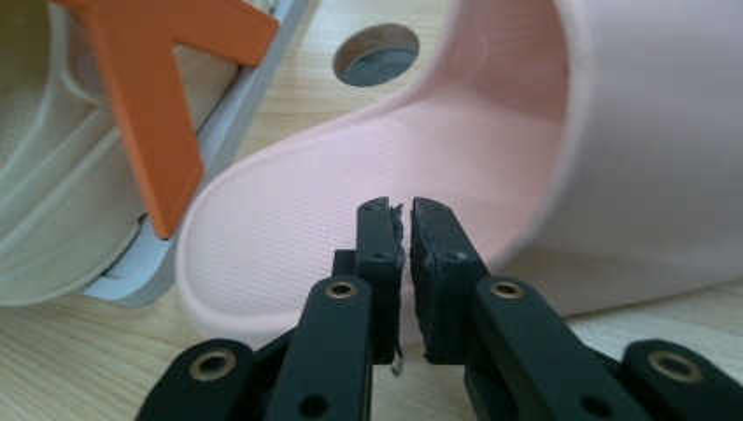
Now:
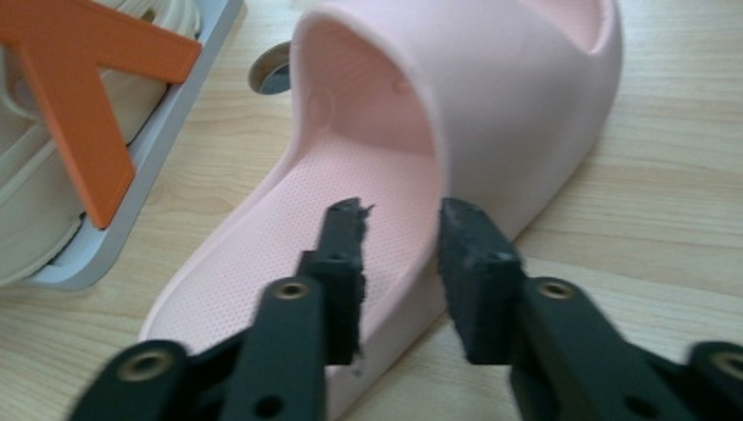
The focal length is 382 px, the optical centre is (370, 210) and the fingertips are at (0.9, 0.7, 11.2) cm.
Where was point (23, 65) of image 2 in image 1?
[91, 37]
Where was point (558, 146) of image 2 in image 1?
out of view
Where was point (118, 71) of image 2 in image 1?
[190, 49]
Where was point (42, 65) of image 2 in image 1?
[113, 38]
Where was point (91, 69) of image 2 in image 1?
[166, 45]
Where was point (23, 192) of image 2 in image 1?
[80, 191]
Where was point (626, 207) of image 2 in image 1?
out of view
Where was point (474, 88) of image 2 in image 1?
out of view
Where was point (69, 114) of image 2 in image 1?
[139, 99]
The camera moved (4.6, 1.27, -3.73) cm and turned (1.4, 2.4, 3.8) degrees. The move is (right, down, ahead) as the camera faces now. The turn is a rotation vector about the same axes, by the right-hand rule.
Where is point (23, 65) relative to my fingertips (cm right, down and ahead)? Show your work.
Same point in image 1: (91, 37)
Lens distortion: small
With the camera's turn undone = (91, 37) rotated by (-1.4, -2.4, -3.8) degrees = (58, 62)
Shift in x = 58 - 23 = 35 px
Pixels from centre = 58 - 370 = -312 px
Depth = (focal length * move right - pixels from centre * move ahead) / shift = (382 * 4.6 - (-312) * (-3.73)) / 35 = (1757.2 - 1163.76) / 35 = 593.44 / 35 = 17.0 cm
Right of the camera ≈ -15.6 cm
Down from the camera ≈ -6.5 cm
Offset = (right, down, depth) - fingertips = (-15.6, -6.5, 17.0) - (0.9, 0.7, 11.2) = (-16.5, -7.2, 5.8) cm
Between the fingers? no
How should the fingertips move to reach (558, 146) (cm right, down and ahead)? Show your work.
Same point in image 1: out of view, so can't triangulate
Depth ≈ 13.1 cm
Right of the camera = (x - centre x) * depth / focal length = (558 - 370) * 13.1 / 382 = 6.4 cm
Down from the camera = (y - centre y) * depth / focal length = (146 - 210) * 13.1 / 382 = -2.2 cm
Offset = (right, down, depth) - fingertips = (6.4, -2.2, 13.1) - (0.9, 0.7, 11.2) = (5.5, -2.9, 1.9) cm
Between the fingers? no
